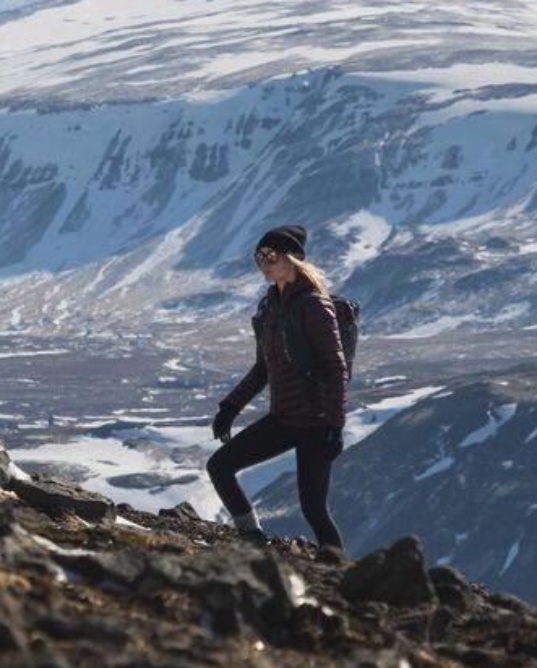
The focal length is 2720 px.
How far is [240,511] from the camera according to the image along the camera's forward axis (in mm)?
24676

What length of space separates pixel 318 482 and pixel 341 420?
2.19 ft

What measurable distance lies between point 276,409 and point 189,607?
17.8 ft

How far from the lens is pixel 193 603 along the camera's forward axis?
1775 cm

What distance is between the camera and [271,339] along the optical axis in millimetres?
22942

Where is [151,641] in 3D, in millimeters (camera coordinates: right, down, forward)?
(-683, 1797, 15928)

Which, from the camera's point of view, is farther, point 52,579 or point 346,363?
point 346,363

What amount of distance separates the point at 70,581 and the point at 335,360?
466cm

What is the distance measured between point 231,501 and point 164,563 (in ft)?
19.4

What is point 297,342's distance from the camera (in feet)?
74.7

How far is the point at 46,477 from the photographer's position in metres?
28.4

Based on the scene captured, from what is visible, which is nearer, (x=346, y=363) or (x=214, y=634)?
(x=214, y=634)

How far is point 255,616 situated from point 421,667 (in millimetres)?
1124

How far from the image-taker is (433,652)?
18.6 m

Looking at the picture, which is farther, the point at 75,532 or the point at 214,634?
the point at 75,532

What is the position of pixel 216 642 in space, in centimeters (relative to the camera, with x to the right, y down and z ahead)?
(-31, 186, 1644)

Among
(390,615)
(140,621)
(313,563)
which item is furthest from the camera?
(313,563)

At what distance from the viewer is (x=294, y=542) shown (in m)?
26.1

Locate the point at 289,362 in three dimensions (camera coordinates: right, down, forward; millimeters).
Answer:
(177, 239, 22884)

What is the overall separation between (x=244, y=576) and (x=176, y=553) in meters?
3.08

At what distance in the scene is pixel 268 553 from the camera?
63.1ft

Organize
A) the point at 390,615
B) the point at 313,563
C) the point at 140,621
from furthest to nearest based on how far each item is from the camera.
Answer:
the point at 313,563
the point at 390,615
the point at 140,621

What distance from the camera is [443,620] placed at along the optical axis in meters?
20.3
